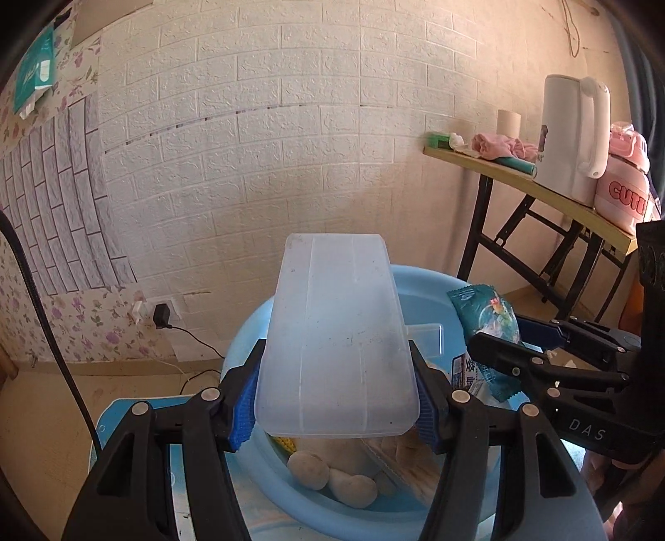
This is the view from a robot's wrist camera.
the surface at x=476, y=168 distance from viewpoint: 45.5 cm
the surface at x=494, y=374 depth estimate: 12.6 cm
the surface at x=380, y=280 depth from viewpoint: 12.2 cm
the surface at x=483, y=276 distance from lens: 98.3 cm
farther from lens, the surface at x=269, y=199 or the surface at x=542, y=183: the surface at x=269, y=199
the surface at x=483, y=276 ↔ the surface at x=476, y=168 distance: 67.1 cm
Euclidean the surface at x=534, y=158–the surface at x=269, y=199: 69.7 cm
